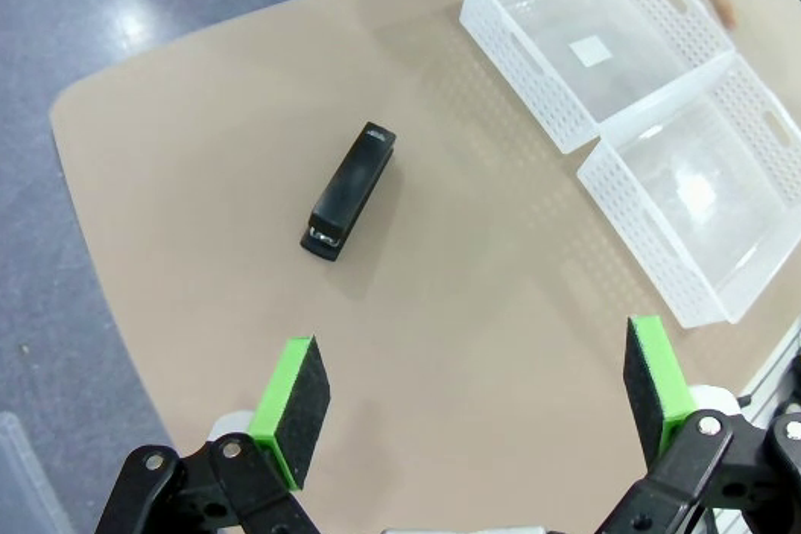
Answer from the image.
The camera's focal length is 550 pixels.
[request] What distance separates the black stapler from the camera (centimeters)? Number only.
[reply] 42.0
[request] how wide would u say the black stapler is
Measure in centimeters. Number only.
[reply] 3.2
[request] What's the span of the black stapler along its longest direction (centimeters)? Number only.
[reply] 11.9
